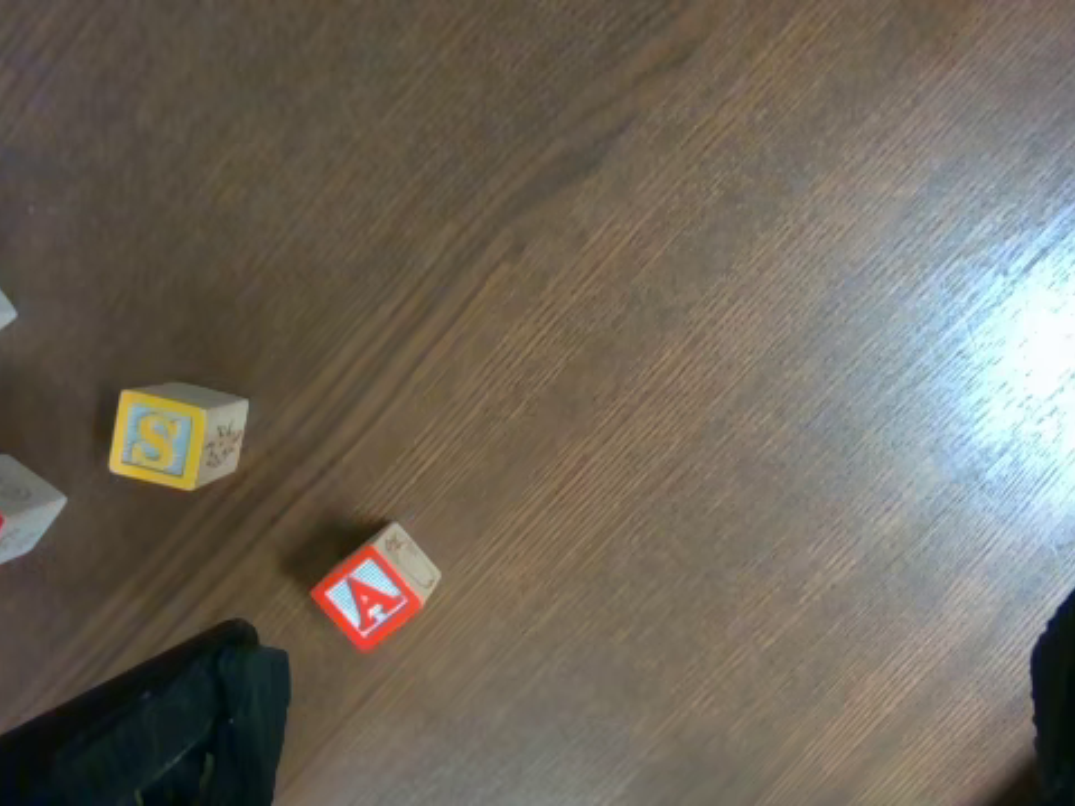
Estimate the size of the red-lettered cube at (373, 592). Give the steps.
Physical size ≈ 3.8 cm
Edge pixels: (338, 623), (421, 552)
Apparent size = √((421 - 338)² + (623 - 552)²) = 109 px
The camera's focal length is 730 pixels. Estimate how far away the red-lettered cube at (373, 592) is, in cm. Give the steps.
Distance from the camera = focal length · physical size / apparent size = 730 · 3.8 / 109 = 25.4 cm
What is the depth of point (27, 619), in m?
0.291
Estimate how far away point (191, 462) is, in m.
0.254
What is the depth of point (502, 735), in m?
0.303
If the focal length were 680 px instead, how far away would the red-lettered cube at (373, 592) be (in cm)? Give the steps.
Distance from the camera = focal length · physical size / apparent size = 680 · 3.8 / 109 = 23.7 cm
